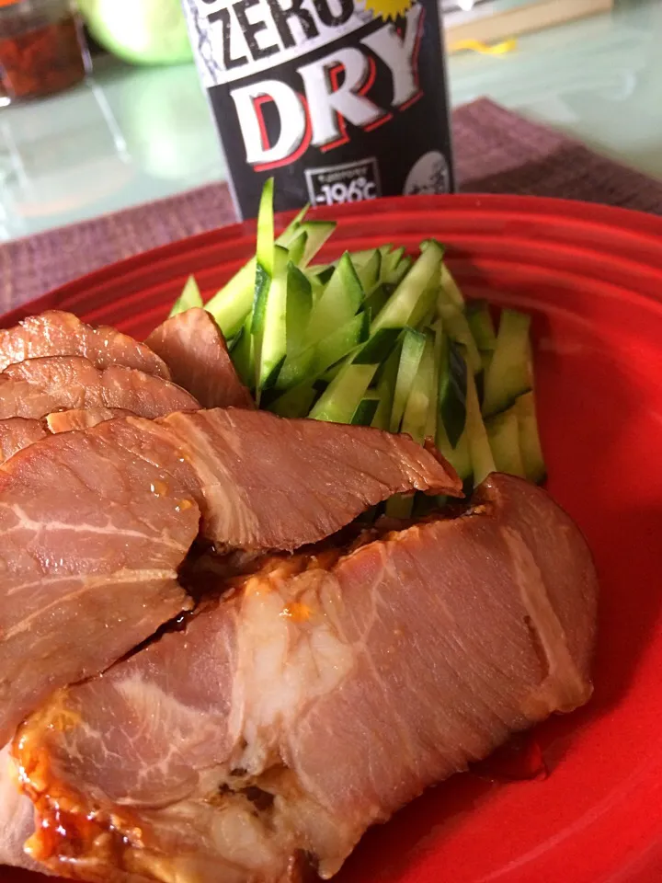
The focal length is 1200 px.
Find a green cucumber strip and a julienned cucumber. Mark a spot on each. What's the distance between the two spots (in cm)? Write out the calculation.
Green cucumber strip: at (416, 418), depth ~ 25.3 cm
Julienned cucumber: at (380, 346), depth ~ 25.7 cm
Offset in the image plane ~ 1.7 cm
Depth offset = 25.7 - 25.3 = 0.4 cm
Distance = sqrt(offset in the image plane**2 + depth offset**2) = sqrt(1.7**2 + 0.4**2) = 1.7 cm
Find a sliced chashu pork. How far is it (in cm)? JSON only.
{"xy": [199, 359], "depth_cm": 24.9}
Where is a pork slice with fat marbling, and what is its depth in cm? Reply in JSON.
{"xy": [296, 475], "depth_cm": 21.7}
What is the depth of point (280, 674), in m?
0.200
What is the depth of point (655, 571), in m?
0.224
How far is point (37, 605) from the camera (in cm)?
20.1
